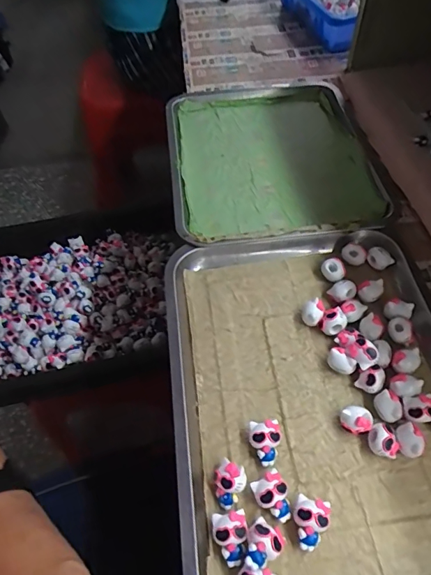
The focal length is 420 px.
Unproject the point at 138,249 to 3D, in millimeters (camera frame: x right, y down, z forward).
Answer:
(-134, -66, 738)

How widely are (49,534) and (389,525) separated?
246mm

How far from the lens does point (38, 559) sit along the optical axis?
0.266 meters

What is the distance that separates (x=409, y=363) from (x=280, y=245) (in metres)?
0.177

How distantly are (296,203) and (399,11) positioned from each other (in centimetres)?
36.1

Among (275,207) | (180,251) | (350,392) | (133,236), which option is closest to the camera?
(350,392)

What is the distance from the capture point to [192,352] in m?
0.406

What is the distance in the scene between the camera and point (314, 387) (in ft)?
1.267

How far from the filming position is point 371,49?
66.5 centimetres

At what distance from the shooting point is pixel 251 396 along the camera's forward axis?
1.264 ft

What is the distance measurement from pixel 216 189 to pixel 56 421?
48.1cm

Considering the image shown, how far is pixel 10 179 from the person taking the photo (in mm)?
1619

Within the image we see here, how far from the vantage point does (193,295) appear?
453 mm

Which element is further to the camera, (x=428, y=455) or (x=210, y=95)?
(x=210, y=95)

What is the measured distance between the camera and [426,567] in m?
0.306

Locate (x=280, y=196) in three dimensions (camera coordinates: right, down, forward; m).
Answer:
(0.082, -0.115, 0.537)

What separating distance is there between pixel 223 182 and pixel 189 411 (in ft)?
0.990

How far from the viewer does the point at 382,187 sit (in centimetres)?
52.4

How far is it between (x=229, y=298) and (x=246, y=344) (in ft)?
0.185

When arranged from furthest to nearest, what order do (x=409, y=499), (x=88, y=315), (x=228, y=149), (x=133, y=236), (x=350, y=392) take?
(x=133, y=236) → (x=88, y=315) → (x=228, y=149) → (x=350, y=392) → (x=409, y=499)

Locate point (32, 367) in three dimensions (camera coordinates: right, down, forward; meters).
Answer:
(-0.270, 0.118, 0.626)

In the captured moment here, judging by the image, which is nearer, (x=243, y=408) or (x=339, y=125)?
(x=243, y=408)
